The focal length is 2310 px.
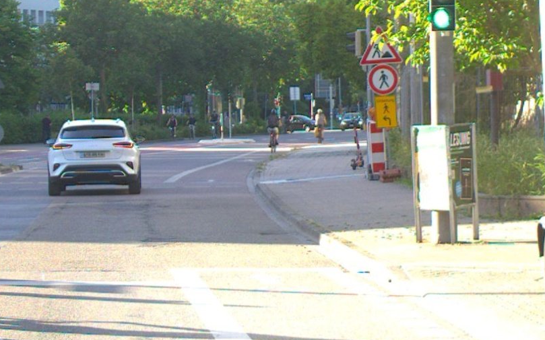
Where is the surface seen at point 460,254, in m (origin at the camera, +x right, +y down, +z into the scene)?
(1.95, 0.87, 24.05)

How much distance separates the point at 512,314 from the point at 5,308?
420 cm

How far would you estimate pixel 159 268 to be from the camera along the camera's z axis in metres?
24.3

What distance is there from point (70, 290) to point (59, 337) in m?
4.32

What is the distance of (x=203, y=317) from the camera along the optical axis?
59.8 feet

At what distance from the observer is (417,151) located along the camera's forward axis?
45.0 metres

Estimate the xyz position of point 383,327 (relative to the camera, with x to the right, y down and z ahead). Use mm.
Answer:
(834, 1171, 17355)

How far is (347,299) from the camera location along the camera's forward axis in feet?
65.6

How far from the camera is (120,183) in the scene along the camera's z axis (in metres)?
44.5

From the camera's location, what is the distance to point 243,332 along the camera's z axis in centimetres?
1692

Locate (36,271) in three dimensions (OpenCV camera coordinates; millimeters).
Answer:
(-2432, 1038, 23723)

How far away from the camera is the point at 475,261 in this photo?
23.2 m

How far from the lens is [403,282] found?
2196cm

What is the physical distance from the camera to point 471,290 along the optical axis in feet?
66.5
